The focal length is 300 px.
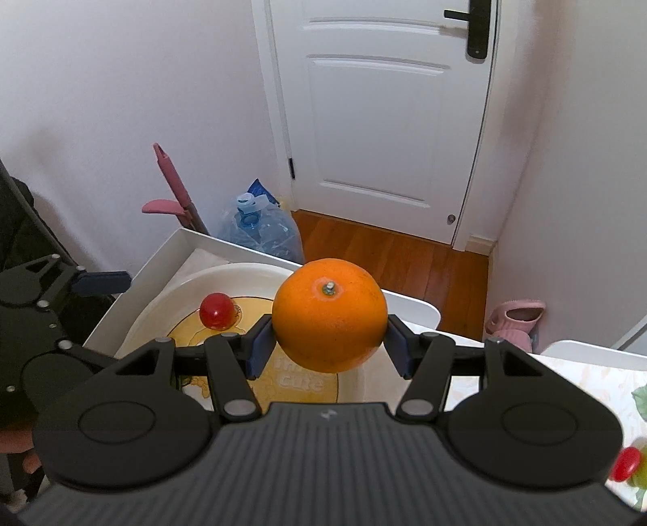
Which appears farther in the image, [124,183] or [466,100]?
[466,100]

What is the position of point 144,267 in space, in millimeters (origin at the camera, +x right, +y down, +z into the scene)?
(-180, 18, 259)

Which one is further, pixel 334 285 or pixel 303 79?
pixel 303 79

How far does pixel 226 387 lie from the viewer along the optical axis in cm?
6.5

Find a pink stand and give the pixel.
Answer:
(178, 190)

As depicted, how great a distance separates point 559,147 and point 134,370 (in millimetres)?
880

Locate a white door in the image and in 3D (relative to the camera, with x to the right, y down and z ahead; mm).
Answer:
[384, 121], at (207, -455, 1003)

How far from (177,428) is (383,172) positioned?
1.197 meters

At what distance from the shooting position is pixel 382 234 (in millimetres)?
1378

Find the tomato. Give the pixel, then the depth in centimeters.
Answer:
(216, 310), 23.3 centimeters

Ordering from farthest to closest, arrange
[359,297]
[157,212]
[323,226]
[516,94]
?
[323,226] > [516,94] > [157,212] > [359,297]

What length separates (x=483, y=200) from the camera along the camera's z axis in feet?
3.466

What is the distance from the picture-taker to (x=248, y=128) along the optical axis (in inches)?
41.78

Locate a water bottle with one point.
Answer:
(263, 231)

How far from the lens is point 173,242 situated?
0.288 metres

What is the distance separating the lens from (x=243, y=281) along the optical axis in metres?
0.260

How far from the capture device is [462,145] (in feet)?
3.085

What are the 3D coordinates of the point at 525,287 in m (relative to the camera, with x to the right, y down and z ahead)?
(0.546, 0.106, 0.694)

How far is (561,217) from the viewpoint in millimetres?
539

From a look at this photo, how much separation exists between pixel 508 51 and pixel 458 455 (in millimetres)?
1003

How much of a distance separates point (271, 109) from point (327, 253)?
661 mm
